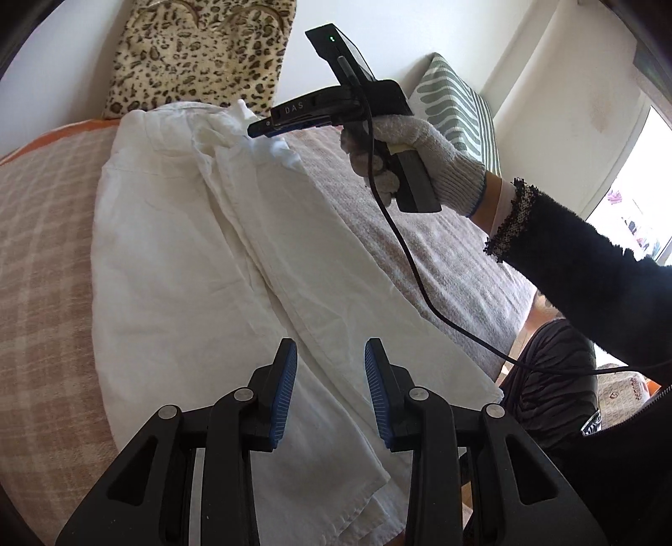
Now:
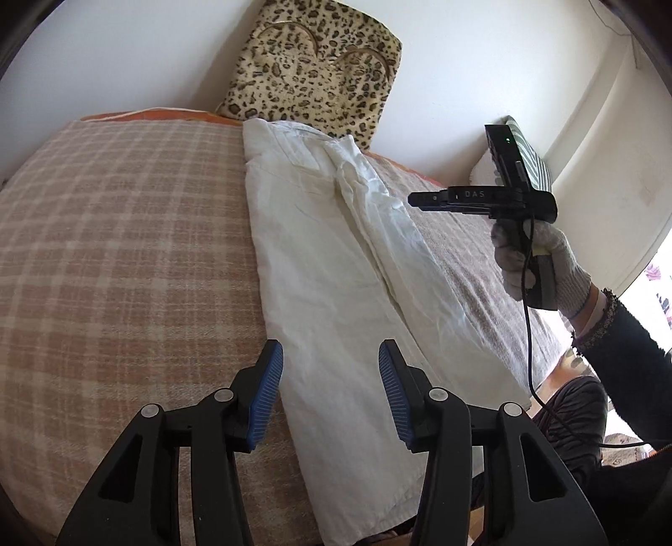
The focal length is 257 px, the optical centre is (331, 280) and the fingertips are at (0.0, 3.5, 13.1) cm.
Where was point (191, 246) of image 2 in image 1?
[43, 289]
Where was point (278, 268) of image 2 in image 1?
[110, 290]
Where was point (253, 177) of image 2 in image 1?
[102, 181]
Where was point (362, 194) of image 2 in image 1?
[224, 160]
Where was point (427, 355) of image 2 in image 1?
[324, 365]
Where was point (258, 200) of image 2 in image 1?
[100, 208]
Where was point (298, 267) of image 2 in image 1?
[132, 281]
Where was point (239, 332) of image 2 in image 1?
[83, 384]
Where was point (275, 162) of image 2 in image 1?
[135, 155]
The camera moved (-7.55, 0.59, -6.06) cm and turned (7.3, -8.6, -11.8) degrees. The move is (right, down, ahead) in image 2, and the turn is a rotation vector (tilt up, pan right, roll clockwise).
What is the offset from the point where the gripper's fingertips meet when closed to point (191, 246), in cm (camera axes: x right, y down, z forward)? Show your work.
Same point in image 1: (43, 289)
Lens distortion: too large to triangulate
Depth ≈ 17.5 cm
Right of the camera ≈ -10.8 cm
Down from the camera ≈ -2.6 cm
From the fingertips = (right, down, depth) − fingertips = (-10.8, -2.6, 17.5) − (0.0, 3.5, 13.1) = (-10.8, -6.1, 4.4) cm
Between the fingers? no
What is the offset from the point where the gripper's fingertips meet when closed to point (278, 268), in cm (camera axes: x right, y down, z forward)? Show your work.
Same point in image 1: (110, 290)
Lens distortion: too large to triangulate
Depth ≈ 19.2 cm
Right of the camera = (x − centre x) × depth / focal length = (278 − 331) × 19.2 / 257 = -4.0 cm
Down from the camera = (y − centre y) × depth / focal length = (268 − 280) × 19.2 / 257 = -0.9 cm
From the fingertips = (right, down, depth) − fingertips = (-4.0, -0.9, 19.2) − (0.0, 3.5, 13.1) = (-4.0, -4.4, 6.1) cm
Between the fingers? no
